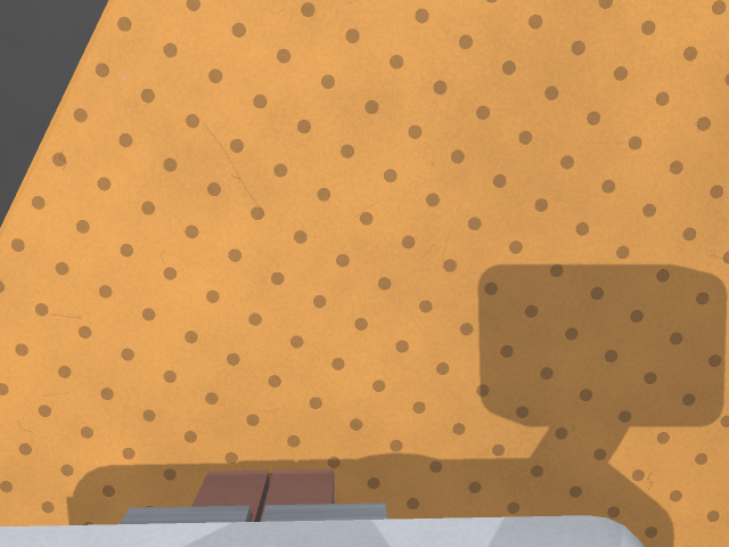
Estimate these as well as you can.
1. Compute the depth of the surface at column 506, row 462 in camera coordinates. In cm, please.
17.6
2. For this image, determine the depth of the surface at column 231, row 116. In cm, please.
16.1
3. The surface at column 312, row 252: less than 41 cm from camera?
yes
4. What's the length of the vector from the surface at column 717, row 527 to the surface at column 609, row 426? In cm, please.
4.0
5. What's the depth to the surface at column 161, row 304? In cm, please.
16.8
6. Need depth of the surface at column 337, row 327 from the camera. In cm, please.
16.9
